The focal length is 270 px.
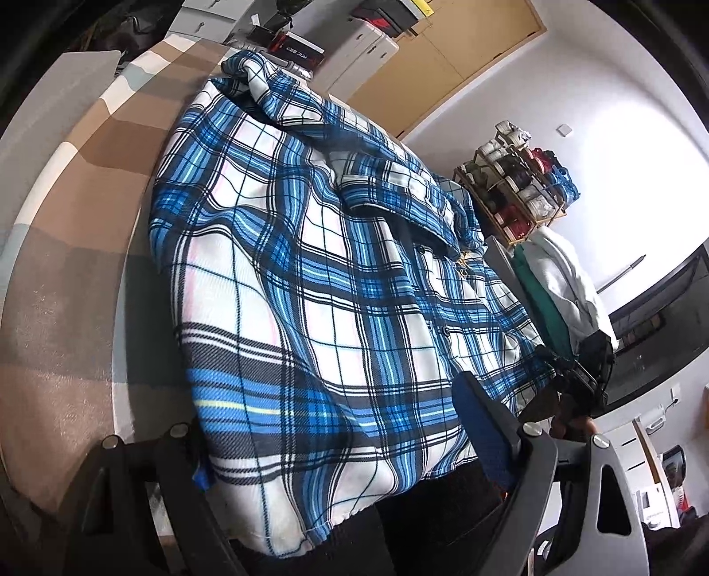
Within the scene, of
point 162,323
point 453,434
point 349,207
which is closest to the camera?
point 162,323

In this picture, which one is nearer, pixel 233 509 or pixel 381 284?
pixel 233 509

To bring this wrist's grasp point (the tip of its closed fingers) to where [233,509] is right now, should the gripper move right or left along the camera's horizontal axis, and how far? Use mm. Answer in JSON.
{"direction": "left", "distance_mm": 43}

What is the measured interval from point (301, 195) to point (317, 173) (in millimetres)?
47

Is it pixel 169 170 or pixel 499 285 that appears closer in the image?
pixel 169 170

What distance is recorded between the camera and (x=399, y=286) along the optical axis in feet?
0.68

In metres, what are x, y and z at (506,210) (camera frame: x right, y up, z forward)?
(0.819, 0.498, 1.269)

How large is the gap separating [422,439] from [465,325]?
17.2 centimetres

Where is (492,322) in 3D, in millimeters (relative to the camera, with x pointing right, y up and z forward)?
(191, -28, 348)

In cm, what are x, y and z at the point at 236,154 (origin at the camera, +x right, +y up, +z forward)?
(-9.0, 11.2, 17.2)

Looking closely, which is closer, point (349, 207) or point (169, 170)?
point (169, 170)

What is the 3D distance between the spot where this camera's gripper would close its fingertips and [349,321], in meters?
0.05

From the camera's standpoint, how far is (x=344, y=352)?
0.521ft

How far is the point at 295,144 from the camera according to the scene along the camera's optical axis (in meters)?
0.23

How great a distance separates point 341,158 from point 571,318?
17.85 inches

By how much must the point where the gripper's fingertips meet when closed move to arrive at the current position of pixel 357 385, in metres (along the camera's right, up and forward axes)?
(0.001, -0.013, 0.022)

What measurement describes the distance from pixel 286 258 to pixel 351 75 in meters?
1.47

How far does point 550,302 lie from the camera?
0.42 meters

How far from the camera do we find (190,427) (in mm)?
72

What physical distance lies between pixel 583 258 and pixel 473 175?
81.8 centimetres

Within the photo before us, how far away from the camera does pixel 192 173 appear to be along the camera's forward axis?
134 millimetres

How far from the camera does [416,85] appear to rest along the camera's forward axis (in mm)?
1566

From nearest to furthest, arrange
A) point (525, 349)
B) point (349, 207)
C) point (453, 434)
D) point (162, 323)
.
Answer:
point (162, 323) → point (453, 434) → point (349, 207) → point (525, 349)

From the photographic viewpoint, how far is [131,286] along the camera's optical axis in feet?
0.31

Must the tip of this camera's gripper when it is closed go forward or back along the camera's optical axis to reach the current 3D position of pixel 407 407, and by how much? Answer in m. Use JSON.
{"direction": "forward", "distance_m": 0.037}

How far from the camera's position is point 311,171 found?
221mm

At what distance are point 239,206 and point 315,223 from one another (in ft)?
0.20
